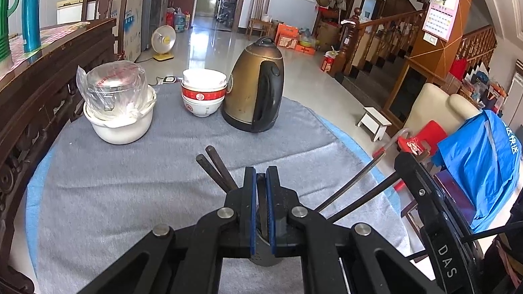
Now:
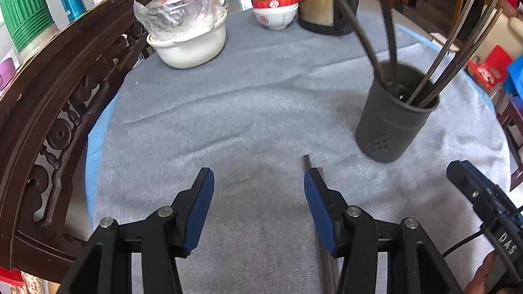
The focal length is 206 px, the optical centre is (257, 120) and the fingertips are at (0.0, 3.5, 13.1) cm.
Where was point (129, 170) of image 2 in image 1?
[63, 233]
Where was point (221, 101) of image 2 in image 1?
[137, 192]
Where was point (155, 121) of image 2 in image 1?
[83, 195]
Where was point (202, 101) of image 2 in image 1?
[121, 187]
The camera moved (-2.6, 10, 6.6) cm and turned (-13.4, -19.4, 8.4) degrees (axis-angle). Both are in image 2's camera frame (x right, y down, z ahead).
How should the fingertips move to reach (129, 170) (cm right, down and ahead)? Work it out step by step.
Same point in image 1: (63, 233)
Lens distortion: too large to triangulate
Depth ≈ 25.5 cm
Right of the camera ≈ -18.8 cm
Down from the camera ≈ 7.4 cm
From the fingertips = (right, down, depth) − fingertips = (-18.8, 7.4, 25.5) − (0.0, 3.5, 13.1) = (-18.8, 3.9, 12.4) cm
Between the fingers? no
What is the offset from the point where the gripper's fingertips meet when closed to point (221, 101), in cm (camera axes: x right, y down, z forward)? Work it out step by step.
Same point in image 1: (137, 192)
Lens distortion: too large to triangulate
Depth ≈ 32.4 cm
Right of the camera ≈ -5.8 cm
Down from the camera ≈ -2.9 cm
From the fingertips = (right, down, depth) − fingertips = (-5.8, -2.9, 32.4) − (0.0, 3.5, 13.1) = (-5.8, -6.4, 19.3) cm
Between the fingers? no
